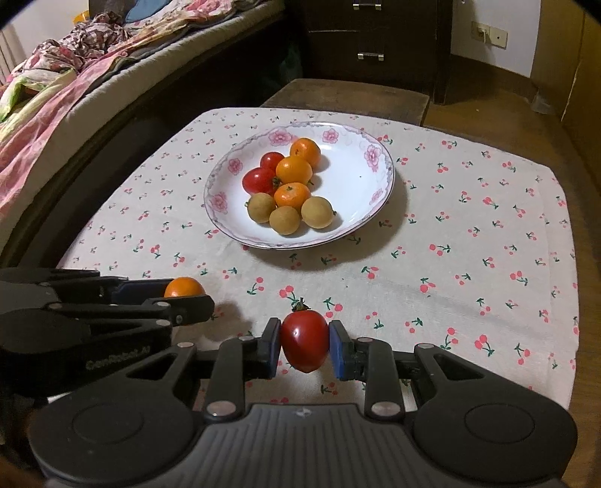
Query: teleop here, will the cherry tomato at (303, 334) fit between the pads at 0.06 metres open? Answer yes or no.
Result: yes
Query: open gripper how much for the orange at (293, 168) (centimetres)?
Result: Maybe 3.6 centimetres.
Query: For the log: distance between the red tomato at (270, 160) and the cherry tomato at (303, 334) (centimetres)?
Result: It comes to 21.0 centimetres.
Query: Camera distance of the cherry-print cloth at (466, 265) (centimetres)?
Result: The camera is 21.4 centimetres from the cherry-print cloth at (466, 265).
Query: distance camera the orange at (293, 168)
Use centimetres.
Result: Depth: 26.4 centimetres.
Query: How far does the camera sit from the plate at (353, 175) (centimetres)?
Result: 28.2 centimetres or so.
